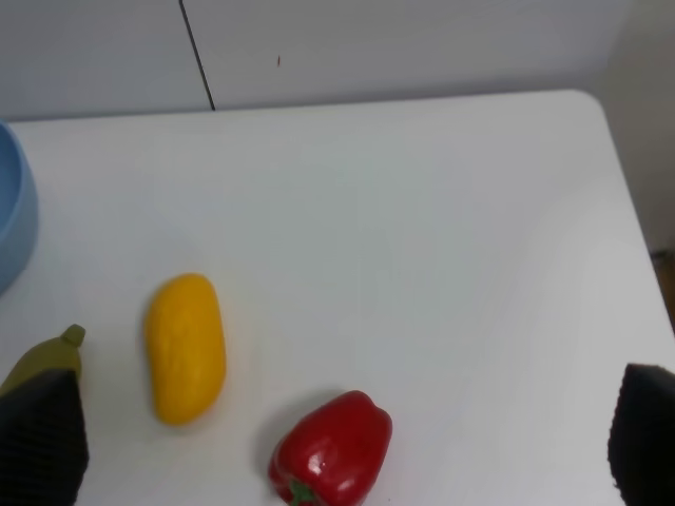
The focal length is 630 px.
Q1. what depth is the green fruit at (55, 353) at
Answer in a sentence.
A1. I'd estimate 0.496 metres.

Q2. Distance of the pepper at (327, 463) from the gripper fingertips? Tell me briefly.
A2. 0.313 metres from the fingertips.

Q3. Along the approach direction, how far is the mango at (184, 332) past the fingertips? Tell me briefly.
A3. Roughly 0.331 metres ahead of the tips.

Q4. distance left right from fingers to the green fruit at (55, 353)? Tell me briefly.
A4. About 0.220 metres left, I think.

Q5. How far do I shift left or right to line up with the mango at (184, 332)? Tell me briefly.
A5. Estimate: 0.119 metres left.

